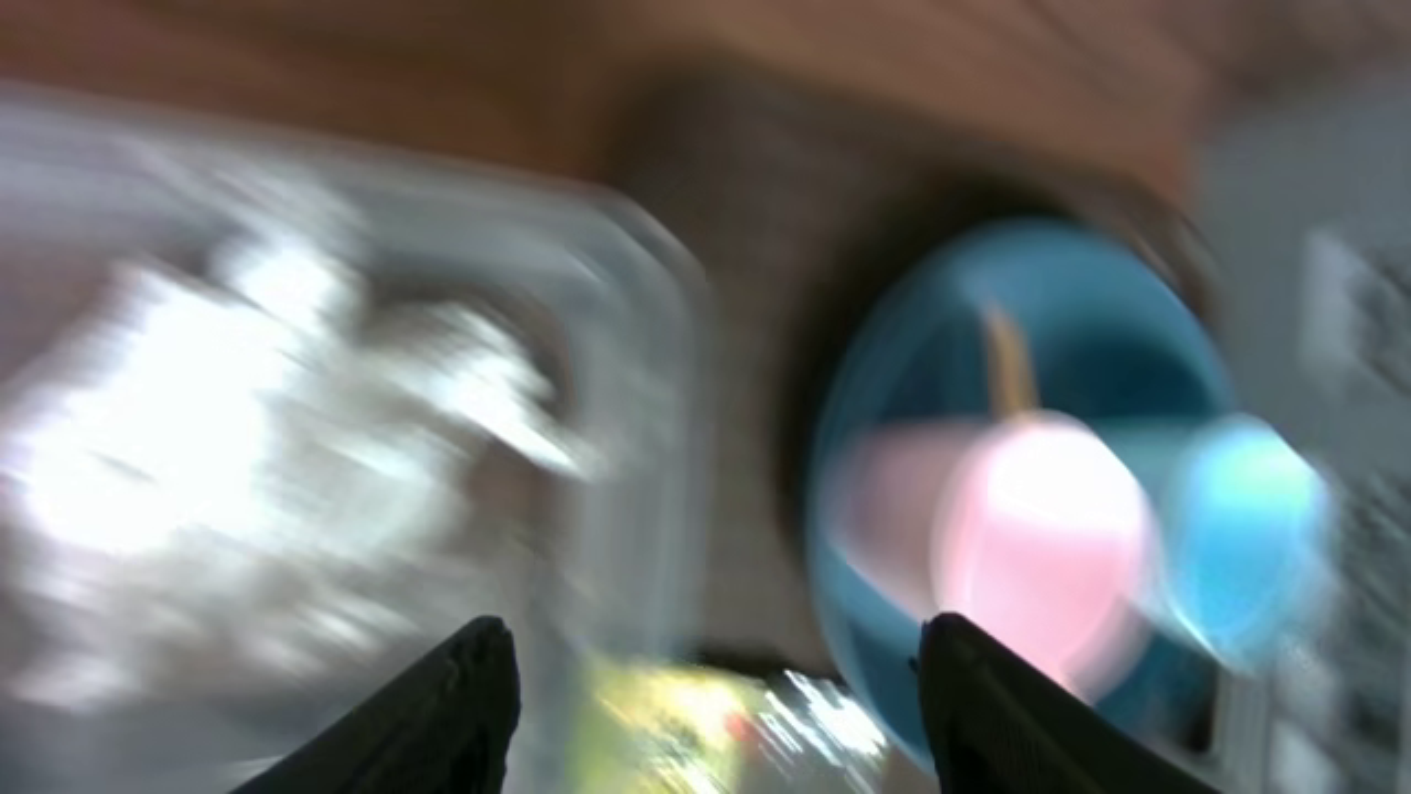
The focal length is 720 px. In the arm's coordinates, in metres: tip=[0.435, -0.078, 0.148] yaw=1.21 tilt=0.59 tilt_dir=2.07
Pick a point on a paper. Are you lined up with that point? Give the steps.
Paper: pixel (219, 442)
Spot straight below the gripper: (522, 489)
Error right in the picture: about -0.085 m
Error up in the picture: about 0.017 m
Picture right, in the arm's axes = (cos(yaw), sin(yaw)) = (cos(1.21), sin(1.21)) = (0.353, 0.936)
Picture up, in the arm's axes = (-sin(yaw), cos(yaw)) = (-0.936, 0.353)
Move = error right * picture right + error up * picture up = -0.085 * (0.353, 0.936) + 0.017 * (-0.936, 0.353) = (-0.046, -0.074) m
New position = tip + move = (0.435, -0.078) + (-0.046, -0.074) = (0.389, -0.152) m
Distance to move = sqrt((-0.046)^2 + (-0.074)^2) = 0.087 m
Lined up (within 0.02 m)? 0.087 >= 0.02, so no
